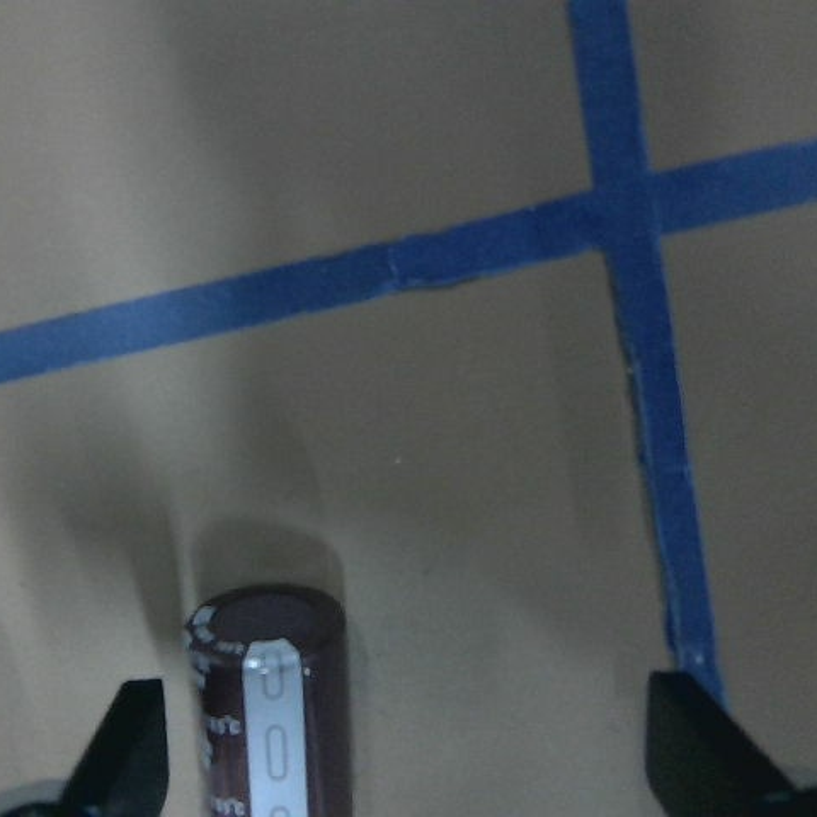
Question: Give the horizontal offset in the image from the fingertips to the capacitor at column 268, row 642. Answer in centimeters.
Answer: left by 2.5 cm

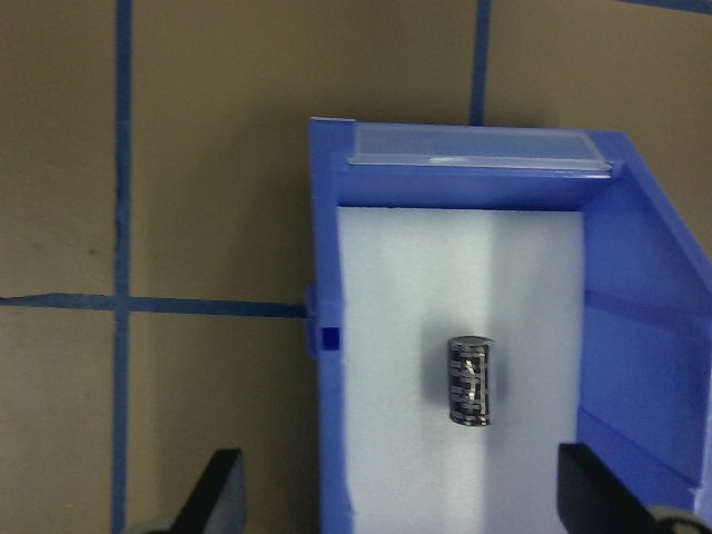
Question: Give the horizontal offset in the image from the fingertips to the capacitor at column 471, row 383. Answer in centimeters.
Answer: right by 5.9 cm

